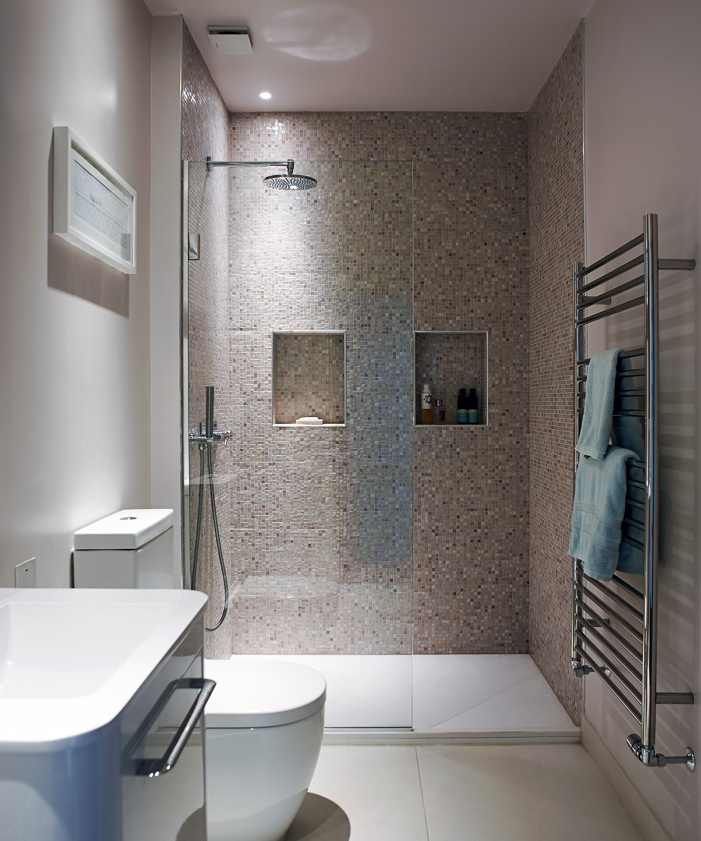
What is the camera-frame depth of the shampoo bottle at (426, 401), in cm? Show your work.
Opposite edges: (426, 383), (426, 424)
Real size across the view ≈ 20.5 cm
Apparent size = 424 − 383 = 41 px
Focal length ≈ 600 px
Distance = focal length × real size / apparent size = 600 × 20.5 / 41 = 300.0 cm
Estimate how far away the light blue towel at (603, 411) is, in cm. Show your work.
Opposite edges: (608, 349), (591, 457)
Real size across the view ≈ 32.9 cm
Apparent size = √((608 − 591)² + (457 − 349)²) = 109 px
Distance = focal length × real size / apparent size = 600 × 32.9 / 109 = 181.1 cm
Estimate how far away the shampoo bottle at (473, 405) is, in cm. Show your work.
Opposite edges: (473, 387), (473, 423)
Real size across the view ≈ 17.7 cm
Apparent size = 423 − 387 = 36 px
Distance = focal length × real size / apparent size = 600 × 17.7 / 36 = 295.0 cm
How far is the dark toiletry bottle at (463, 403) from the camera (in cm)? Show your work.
Opposite edges: (462, 387), (462, 423)
Real size across the view ≈ 17.9 cm
Apparent size = 423 − 387 = 36 px
Distance = focal length × real size / apparent size = 600 × 17.9 / 36 = 298.3 cm
